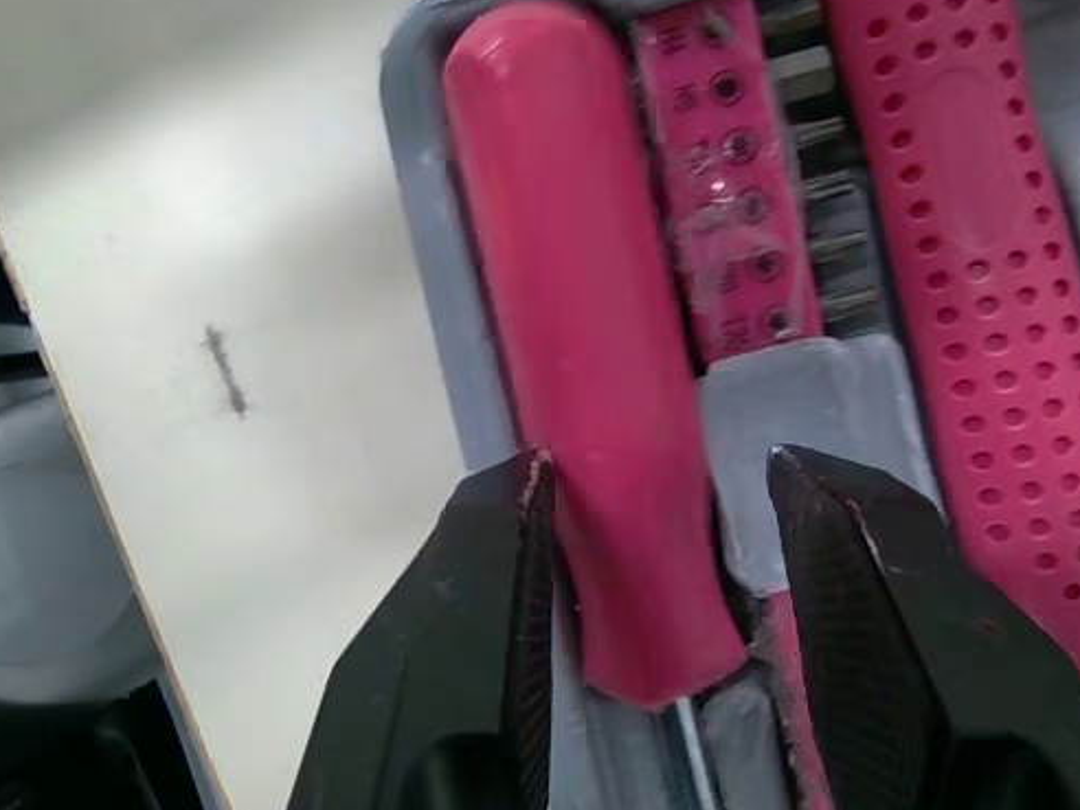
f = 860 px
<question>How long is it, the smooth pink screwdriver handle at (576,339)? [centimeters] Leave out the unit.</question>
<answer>9.2</answer>
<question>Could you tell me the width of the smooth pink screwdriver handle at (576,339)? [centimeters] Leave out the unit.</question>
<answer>2.4</answer>
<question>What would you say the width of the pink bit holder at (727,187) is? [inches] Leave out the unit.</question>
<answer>0.7</answer>
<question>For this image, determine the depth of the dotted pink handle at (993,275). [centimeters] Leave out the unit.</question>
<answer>11.1</answer>
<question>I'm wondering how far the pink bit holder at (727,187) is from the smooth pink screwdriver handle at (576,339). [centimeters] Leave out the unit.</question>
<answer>2.9</answer>
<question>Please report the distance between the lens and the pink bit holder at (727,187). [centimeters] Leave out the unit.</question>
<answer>11.3</answer>
